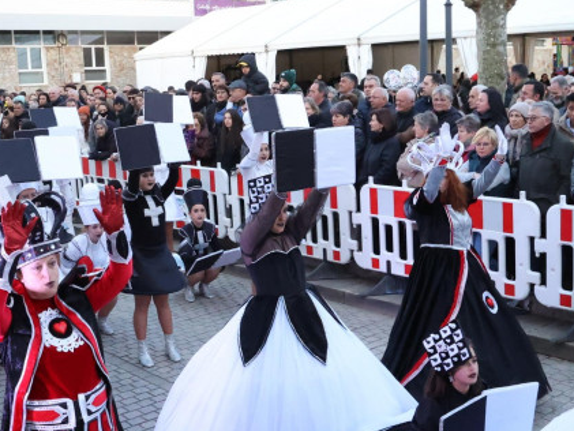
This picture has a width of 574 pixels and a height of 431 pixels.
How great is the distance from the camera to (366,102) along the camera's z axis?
11068 mm

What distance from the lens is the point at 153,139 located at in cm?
747

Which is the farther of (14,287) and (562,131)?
(562,131)

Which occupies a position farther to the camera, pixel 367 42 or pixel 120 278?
pixel 367 42

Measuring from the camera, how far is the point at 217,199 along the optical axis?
11.3 metres

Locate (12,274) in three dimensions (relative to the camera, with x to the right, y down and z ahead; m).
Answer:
(-1.17, 0.25, 3.61)

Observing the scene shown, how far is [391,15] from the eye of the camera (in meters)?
21.6

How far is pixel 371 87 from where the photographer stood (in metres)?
9.47

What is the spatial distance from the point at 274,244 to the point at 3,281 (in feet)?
6.40

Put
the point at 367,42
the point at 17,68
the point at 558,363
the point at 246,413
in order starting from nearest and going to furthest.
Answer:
the point at 246,413 < the point at 558,363 < the point at 367,42 < the point at 17,68

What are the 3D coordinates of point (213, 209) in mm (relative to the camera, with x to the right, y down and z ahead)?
(-992, -82, 11428)

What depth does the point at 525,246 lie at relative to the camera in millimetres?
7454

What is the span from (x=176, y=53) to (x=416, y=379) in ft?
73.4

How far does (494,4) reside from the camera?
14.2 metres

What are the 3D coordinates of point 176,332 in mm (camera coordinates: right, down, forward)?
(-1072, 1132, 8232)

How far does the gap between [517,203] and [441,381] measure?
12.5ft

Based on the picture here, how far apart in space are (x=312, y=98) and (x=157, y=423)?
6.45 m

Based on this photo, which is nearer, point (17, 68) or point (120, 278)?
point (120, 278)

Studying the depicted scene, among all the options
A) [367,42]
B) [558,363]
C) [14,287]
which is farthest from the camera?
[367,42]

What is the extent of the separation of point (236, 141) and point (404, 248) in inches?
133

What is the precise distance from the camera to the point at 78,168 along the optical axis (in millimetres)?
6198

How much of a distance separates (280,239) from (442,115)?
4.27m

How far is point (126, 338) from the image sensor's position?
26.8 feet
